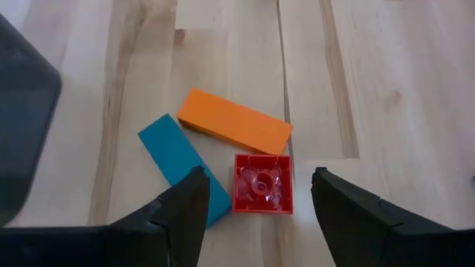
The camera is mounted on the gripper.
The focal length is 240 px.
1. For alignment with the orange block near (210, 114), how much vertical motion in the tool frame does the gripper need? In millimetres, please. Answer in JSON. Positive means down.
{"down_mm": -15}
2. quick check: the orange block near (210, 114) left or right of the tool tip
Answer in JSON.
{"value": "left"}
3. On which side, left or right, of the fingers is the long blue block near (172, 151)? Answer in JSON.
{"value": "left"}
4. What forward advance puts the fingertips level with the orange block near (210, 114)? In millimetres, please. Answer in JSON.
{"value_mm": 54}
